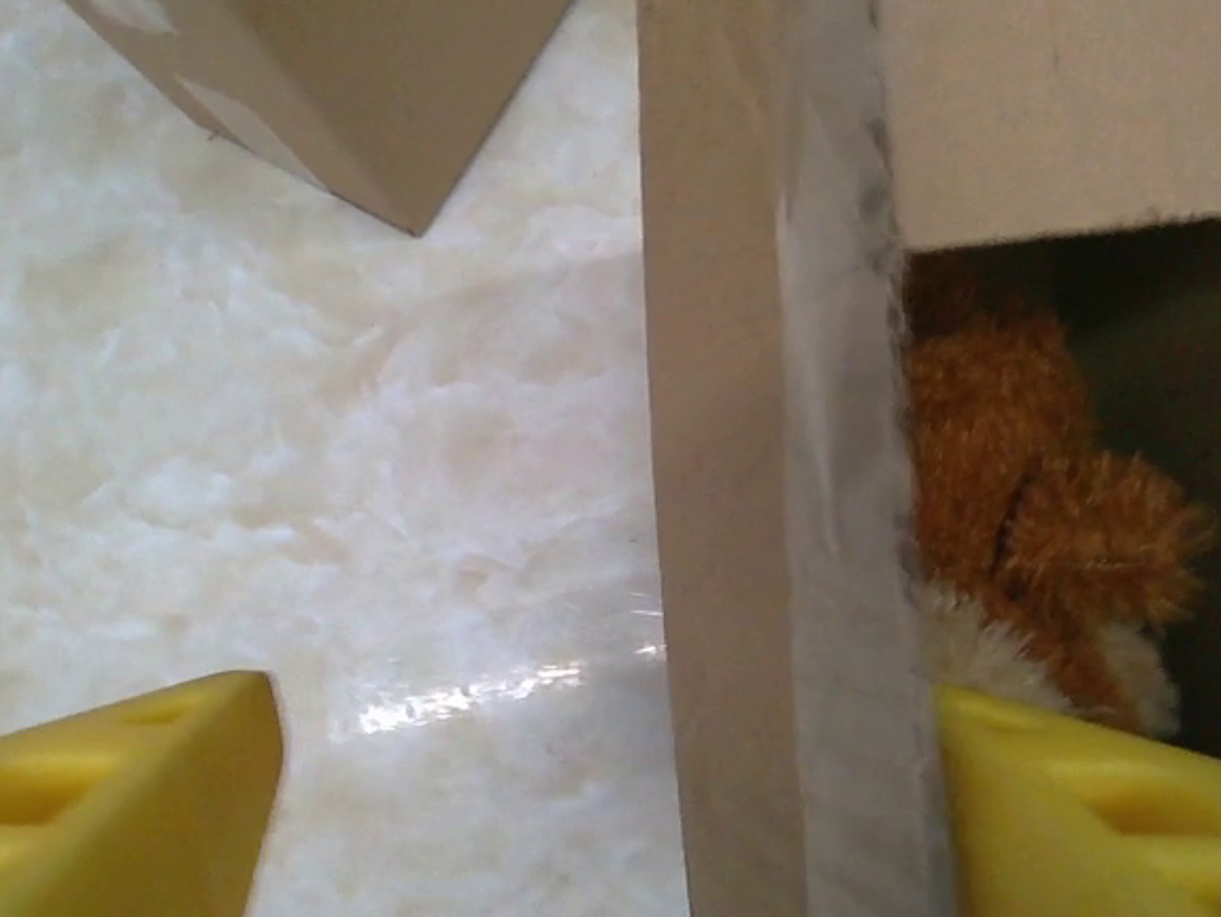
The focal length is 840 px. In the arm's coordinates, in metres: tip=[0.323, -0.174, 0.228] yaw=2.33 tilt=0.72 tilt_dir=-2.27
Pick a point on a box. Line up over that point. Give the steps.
Box: at (354, 35)
Spot straight below the gripper: (635, 663)
Error right in the image ≈ -0.081 m
Error up in the image ≈ 0.187 m
Image right, in the arm's axes = (cos(yaw), sin(yaw)) = (cos(2.33), sin(2.33)) = (-0.688, 0.725)
Image up, in the arm's axes = (-sin(yaw), cos(yaw)) = (-0.725, -0.688)
Move = error right × image right + error up × image up = -0.081 × (-0.688, 0.725) + 0.187 × (-0.725, -0.688) = (-0.080, -0.187) m
Target = tip + move = (0.323, -0.174) + (-0.080, -0.187) = (0.243, -0.361) m
Distance to move = √((-0.080)² + (-0.187)²) = 0.203 m
Already lined up (within 0.02 m)? 0.203 ≥ 0.02, so no
